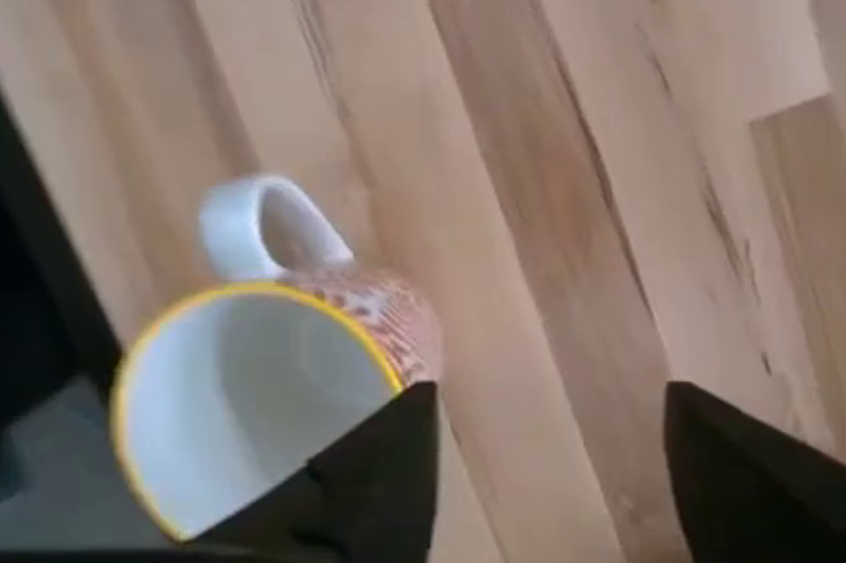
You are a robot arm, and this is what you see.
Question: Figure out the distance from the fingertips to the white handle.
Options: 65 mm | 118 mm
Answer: 118 mm

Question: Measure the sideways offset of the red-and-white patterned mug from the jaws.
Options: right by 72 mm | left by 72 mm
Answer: left by 72 mm

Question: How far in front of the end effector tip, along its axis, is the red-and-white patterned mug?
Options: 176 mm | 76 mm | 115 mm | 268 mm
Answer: 76 mm

